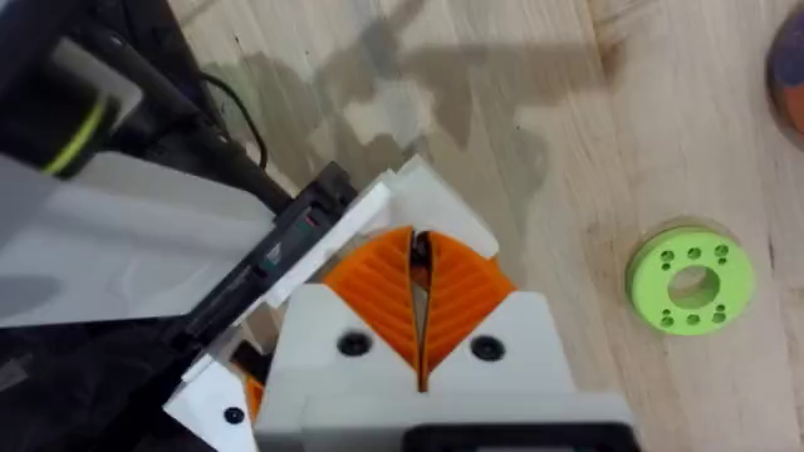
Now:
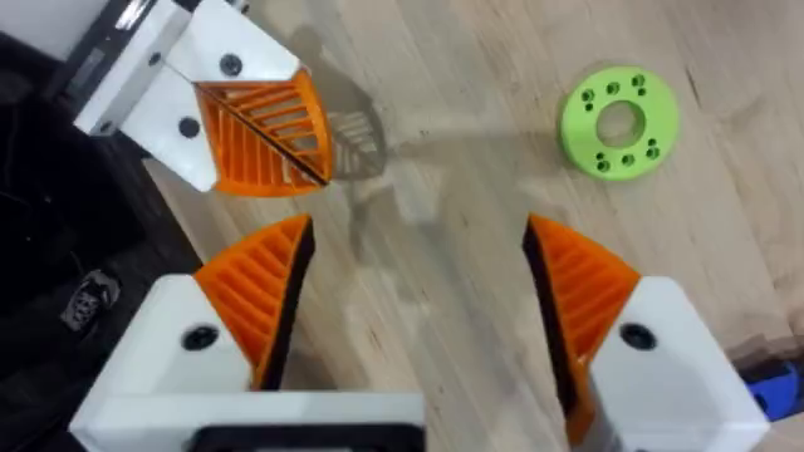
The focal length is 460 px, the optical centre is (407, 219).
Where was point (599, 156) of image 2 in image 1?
[666, 312]
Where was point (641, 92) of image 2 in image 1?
[721, 261]
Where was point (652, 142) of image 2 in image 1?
[720, 308]
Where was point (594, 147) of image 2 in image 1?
[663, 303]
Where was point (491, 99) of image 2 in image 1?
[565, 235]
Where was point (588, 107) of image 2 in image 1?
[665, 266]
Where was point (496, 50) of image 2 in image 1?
[580, 190]
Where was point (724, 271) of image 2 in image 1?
[756, 418]
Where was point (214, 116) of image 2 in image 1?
hidden
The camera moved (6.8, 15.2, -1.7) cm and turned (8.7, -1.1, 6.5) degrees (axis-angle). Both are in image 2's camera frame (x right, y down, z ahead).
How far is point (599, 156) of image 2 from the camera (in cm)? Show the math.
Same point in image 1: (666, 312)
Lens distortion: small
Corrected for the turn = (666, 312) rotated by (-8.7, 1.1, -6.5) degrees = (702, 356)
Disparity in y = 356 − 156 = 200 px
Pixels from centre = 356 − 219 = 137 px
Depth = (focal length × move down − pixels from centre × move ahead) ÷ disparity = (460 × 15.2 − 137 × (-1.7)) ÷ 200 = (6992 − (-232.9)) ÷ 200 = 7224.9 ÷ 200 = 36.1 cm
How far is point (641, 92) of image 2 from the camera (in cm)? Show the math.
Same point in image 1: (721, 261)
Lens distortion: small
Corrected for the turn = (721, 261) rotated by (-8.7, 1.1, -6.5) degrees = (747, 296)
Disparity in y = 296 − 92 = 204 px
Pixels from centre = 296 − 219 = 77 px
Depth = (focal length × move down − pixels from centre × move ahead) ÷ disparity = (460 × 15.2 − 77 × (-1.7)) ÷ 204 = (6992 − (-130.9)) ÷ 204 = 7122.9 ÷ 204 = 34.9 cm
